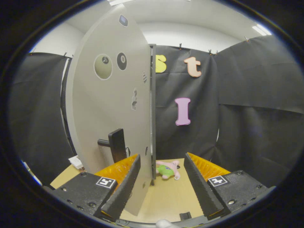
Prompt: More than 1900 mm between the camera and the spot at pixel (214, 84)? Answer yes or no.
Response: no

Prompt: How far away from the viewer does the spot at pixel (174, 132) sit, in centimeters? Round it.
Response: 107 cm

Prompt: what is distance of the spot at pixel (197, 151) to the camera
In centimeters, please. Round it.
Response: 109 cm

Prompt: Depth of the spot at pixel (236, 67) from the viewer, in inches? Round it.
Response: 26 in

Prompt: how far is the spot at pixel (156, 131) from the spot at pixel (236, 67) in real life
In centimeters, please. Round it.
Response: 117 cm

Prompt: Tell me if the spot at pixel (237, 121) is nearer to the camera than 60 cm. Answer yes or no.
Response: no

